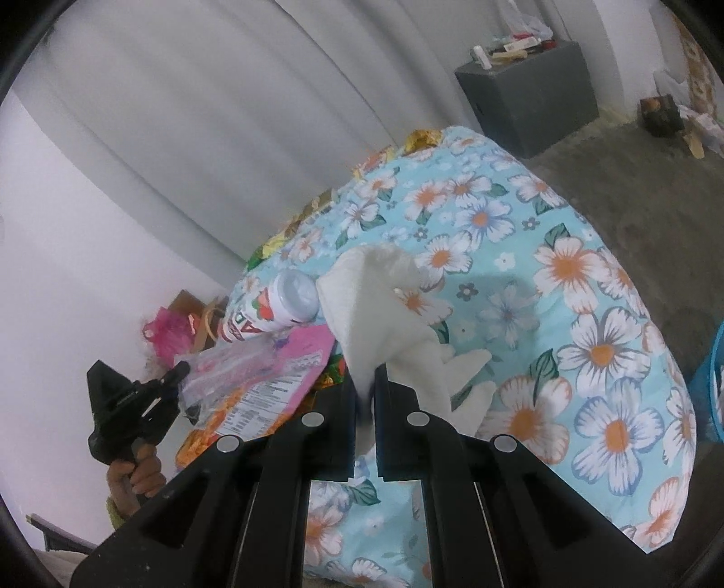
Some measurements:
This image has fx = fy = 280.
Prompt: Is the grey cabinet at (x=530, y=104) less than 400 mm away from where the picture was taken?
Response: nope

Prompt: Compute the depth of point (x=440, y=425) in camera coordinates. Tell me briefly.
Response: Point (x=440, y=425) lies at roughly 74 mm from the camera.

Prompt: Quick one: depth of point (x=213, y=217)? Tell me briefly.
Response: The estimated depth of point (x=213, y=217) from the camera is 1030 mm.

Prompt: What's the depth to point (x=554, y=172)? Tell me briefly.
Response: The depth of point (x=554, y=172) is 728 mm.

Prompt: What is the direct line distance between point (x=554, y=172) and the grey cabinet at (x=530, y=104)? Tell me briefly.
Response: The real-world distance between point (x=554, y=172) and the grey cabinet at (x=530, y=104) is approximately 266 mm.

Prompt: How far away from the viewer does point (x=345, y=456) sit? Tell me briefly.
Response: The range from the camera to point (x=345, y=456) is 68 mm.

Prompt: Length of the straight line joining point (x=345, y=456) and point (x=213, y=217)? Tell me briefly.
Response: The real-world distance between point (x=345, y=456) and point (x=213, y=217) is approximately 1227 mm.

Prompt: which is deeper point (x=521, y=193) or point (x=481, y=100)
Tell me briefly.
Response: Between point (x=521, y=193) and point (x=481, y=100), the one lying at greater depth is point (x=481, y=100).

